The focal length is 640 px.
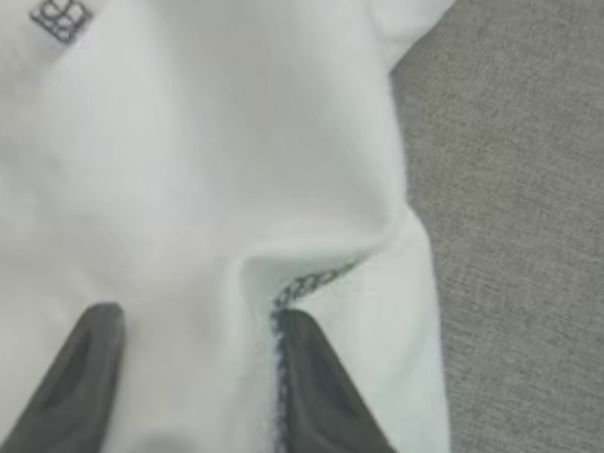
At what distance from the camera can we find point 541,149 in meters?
0.194

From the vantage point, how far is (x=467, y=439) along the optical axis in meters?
0.159

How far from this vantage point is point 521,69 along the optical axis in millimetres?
205

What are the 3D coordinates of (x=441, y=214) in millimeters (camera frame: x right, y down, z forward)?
(36, -3, 182)

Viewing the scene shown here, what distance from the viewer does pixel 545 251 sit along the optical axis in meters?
0.181

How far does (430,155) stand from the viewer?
7.40 inches

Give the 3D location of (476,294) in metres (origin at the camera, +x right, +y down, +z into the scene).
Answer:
(0.044, 0.018, 0.174)

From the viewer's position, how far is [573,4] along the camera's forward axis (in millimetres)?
218

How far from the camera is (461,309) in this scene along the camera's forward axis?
171 mm

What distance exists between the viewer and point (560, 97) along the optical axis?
0.202m

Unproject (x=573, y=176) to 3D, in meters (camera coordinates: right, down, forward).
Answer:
(0.072, -0.013, 0.192)

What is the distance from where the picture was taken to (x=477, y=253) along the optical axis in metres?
0.178
